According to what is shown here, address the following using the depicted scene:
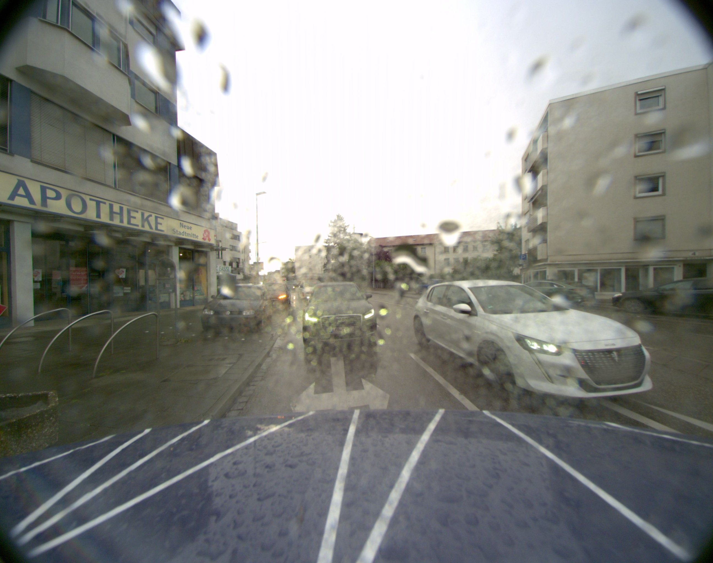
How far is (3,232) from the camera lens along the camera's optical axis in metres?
6.94

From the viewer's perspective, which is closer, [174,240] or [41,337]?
[41,337]

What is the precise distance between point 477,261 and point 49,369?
3779 cm

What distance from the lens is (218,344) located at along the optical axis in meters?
6.59

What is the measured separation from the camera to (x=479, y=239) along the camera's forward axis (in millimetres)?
51510

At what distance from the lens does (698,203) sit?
50.7 feet

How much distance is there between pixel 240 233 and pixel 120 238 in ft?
193

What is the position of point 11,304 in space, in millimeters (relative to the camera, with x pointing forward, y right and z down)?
(7036, -9742, 573)

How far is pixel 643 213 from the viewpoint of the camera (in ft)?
53.9

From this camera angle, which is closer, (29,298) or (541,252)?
(29,298)

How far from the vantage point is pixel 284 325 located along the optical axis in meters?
9.53

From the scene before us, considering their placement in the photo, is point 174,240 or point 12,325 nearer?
point 12,325

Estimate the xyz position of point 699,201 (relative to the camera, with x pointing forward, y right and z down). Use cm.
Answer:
(1540, 2101, -507)

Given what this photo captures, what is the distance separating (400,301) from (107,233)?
14.6m

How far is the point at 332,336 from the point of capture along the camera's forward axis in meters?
5.36

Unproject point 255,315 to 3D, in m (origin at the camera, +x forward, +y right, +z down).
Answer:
(7.54, -3.10, 0.94)

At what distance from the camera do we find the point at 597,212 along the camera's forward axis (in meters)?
17.3

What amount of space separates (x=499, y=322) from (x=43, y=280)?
542 inches

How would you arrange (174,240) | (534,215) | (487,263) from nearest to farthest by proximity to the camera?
(174,240) → (534,215) → (487,263)

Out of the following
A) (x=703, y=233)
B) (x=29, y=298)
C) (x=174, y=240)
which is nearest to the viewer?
(x=29, y=298)

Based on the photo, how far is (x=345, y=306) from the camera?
6413mm

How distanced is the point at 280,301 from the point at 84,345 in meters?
7.81

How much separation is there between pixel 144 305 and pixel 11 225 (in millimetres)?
4622
